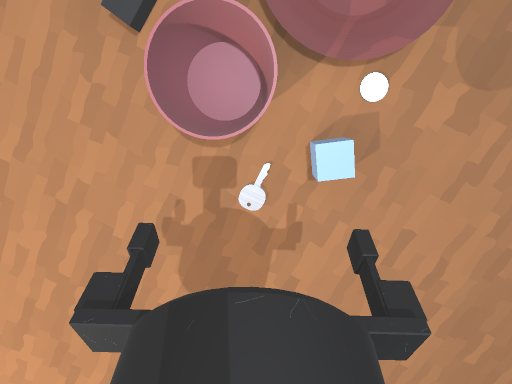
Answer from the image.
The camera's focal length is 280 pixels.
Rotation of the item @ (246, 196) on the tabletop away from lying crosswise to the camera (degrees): 64
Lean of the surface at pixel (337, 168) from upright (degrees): 90
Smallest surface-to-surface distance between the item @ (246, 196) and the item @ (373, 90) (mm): 100
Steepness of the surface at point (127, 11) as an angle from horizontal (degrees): 0
